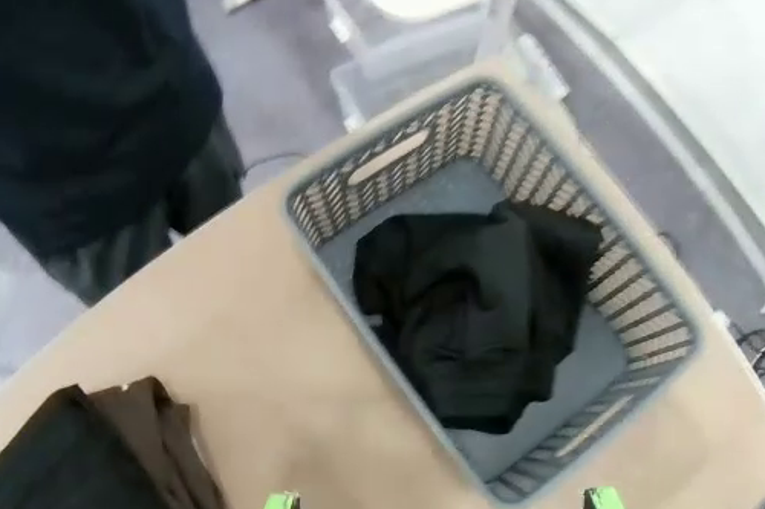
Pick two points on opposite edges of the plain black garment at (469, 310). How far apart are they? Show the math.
Actual span: about 20.6 cm
Edges: (353, 281), (576, 338)
Span in pixels = sqrt((576 - 353)^2 + (338 - 281)^2) = 230 px
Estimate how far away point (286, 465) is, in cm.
48.7
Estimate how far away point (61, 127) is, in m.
0.431
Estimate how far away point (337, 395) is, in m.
0.505
